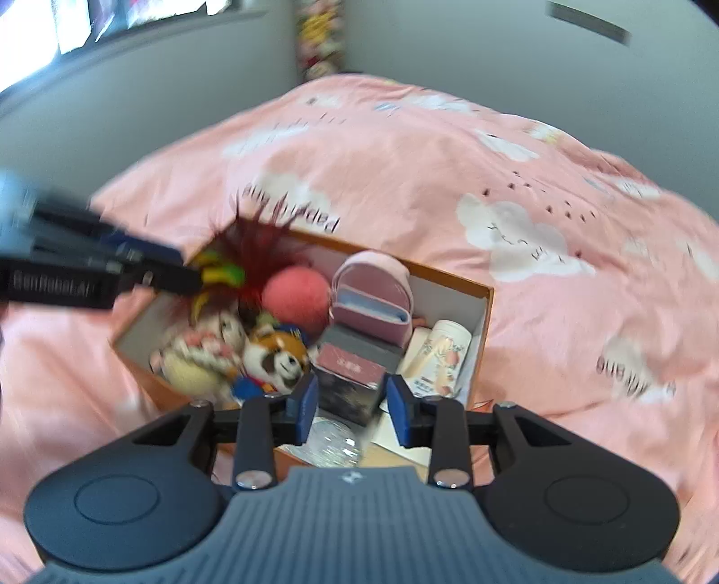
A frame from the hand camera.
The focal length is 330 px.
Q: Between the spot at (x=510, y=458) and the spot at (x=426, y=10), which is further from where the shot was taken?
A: The spot at (x=426, y=10).
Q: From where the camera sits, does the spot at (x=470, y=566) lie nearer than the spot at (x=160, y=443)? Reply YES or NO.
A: YES.
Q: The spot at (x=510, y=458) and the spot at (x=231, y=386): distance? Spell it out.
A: Twenty-eight centimetres.
